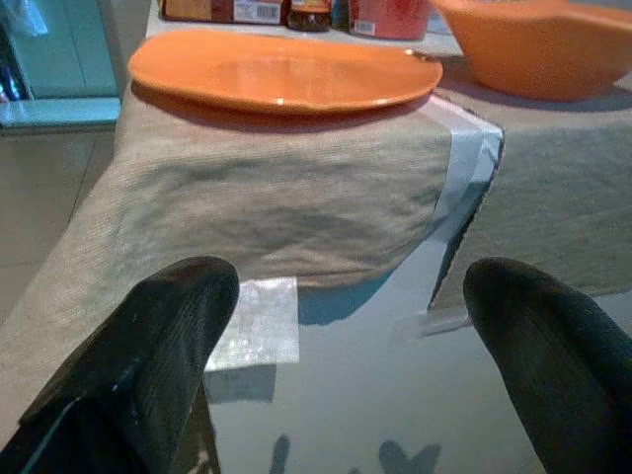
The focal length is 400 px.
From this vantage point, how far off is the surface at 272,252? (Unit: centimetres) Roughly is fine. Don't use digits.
twenty-four centimetres
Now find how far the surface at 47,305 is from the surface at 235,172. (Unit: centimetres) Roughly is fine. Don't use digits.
eleven centimetres
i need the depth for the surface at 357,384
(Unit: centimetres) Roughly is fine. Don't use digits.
forty centimetres
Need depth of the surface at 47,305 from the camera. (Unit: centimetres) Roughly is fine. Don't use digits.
nineteen centimetres
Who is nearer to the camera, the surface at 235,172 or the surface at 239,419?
the surface at 235,172
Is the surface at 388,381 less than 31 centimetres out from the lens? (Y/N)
N
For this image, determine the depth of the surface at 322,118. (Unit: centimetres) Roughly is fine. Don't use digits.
twenty-three centimetres
